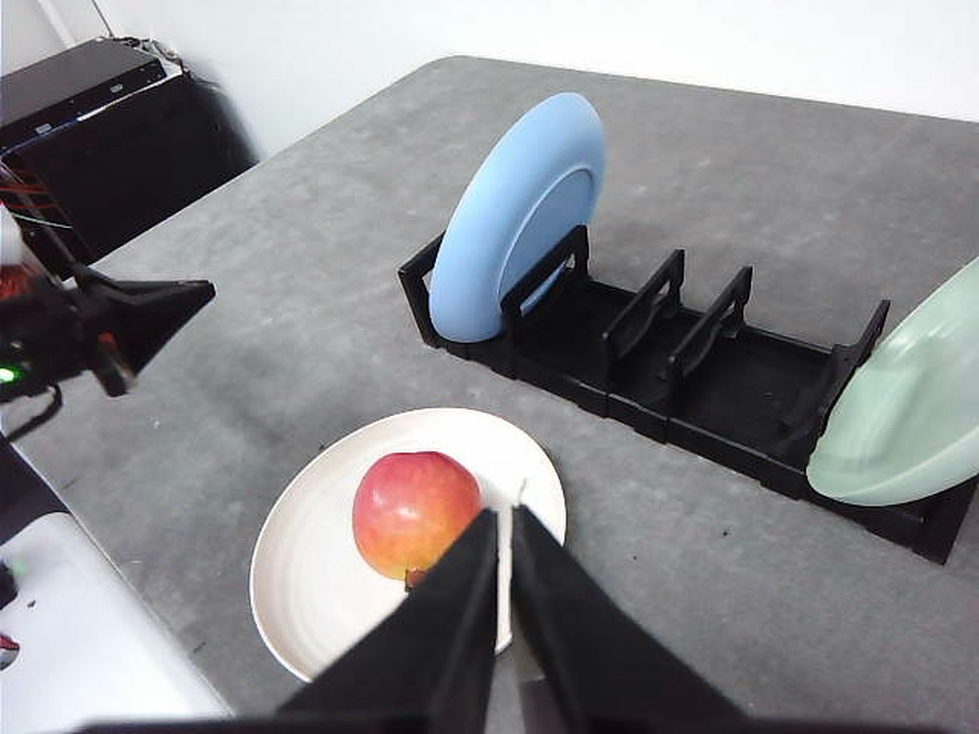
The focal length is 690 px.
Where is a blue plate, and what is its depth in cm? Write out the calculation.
Location: (536, 187)
Opposite edges: (432, 320), (595, 115)
Size in pixels = √((595 − 432)² + (320 − 115)²) = 262 px
True size ≈ 18.0 cm
Distance = focal length × true size / size in pixels = 690 × 18.0 / 262 = 47.4 cm
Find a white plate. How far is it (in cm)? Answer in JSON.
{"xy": [317, 595], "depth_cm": 42.9}
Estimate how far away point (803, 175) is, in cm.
66.1
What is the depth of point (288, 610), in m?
0.418
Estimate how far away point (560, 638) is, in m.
0.080
